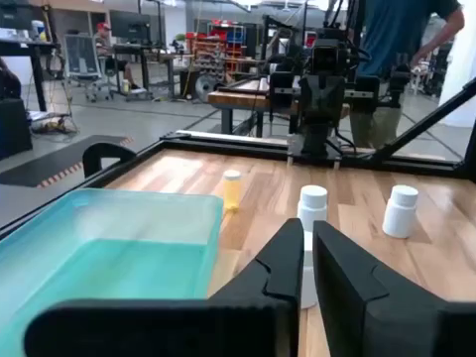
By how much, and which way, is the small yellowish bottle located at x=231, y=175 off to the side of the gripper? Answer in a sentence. Taken left-right from the claw, the small yellowish bottle located at x=231, y=175 is located 9.4 cm to the left.
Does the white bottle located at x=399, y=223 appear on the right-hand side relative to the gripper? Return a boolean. True
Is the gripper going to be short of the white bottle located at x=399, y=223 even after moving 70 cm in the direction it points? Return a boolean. False
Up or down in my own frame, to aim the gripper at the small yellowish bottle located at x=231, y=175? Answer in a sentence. For pointing at the small yellowish bottle located at x=231, y=175, the required vertical shift in the gripper frame is down.
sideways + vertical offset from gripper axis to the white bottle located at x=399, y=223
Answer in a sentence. In the gripper's own frame, pointing the fingers straight at the white bottle located at x=399, y=223 calls for a shift of 16.2 cm to the right and 16.3 cm down.
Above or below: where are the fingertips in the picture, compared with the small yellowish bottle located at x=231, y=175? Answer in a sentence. The fingertips appear below the small yellowish bottle located at x=231, y=175 in the picture.
